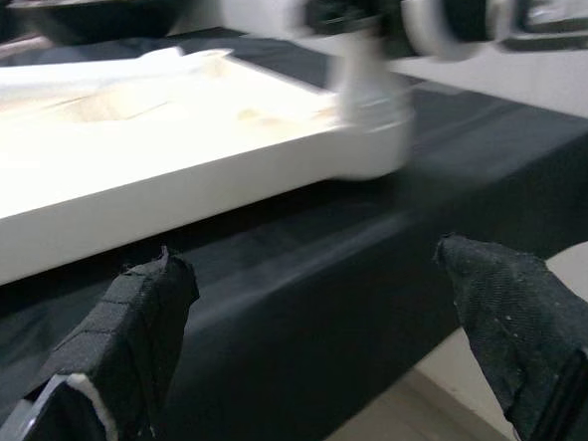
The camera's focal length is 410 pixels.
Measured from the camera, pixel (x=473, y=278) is 89mm away.
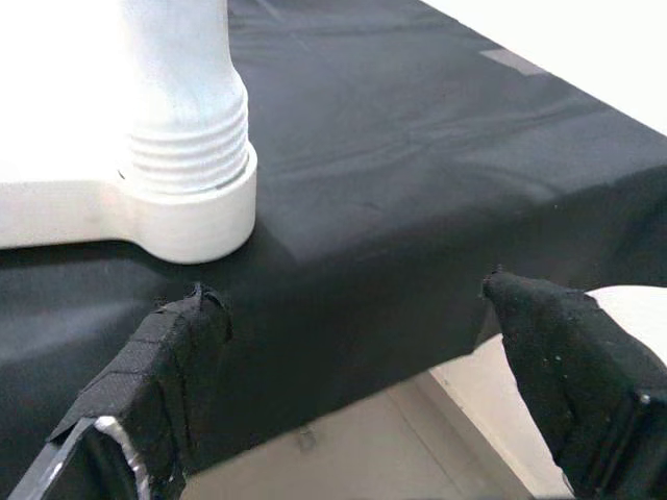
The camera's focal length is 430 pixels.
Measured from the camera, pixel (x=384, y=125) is 296mm away.
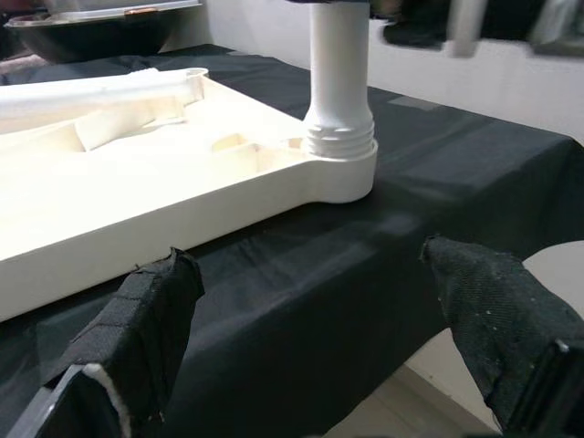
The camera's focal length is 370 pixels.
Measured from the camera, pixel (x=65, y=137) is 352mm away.
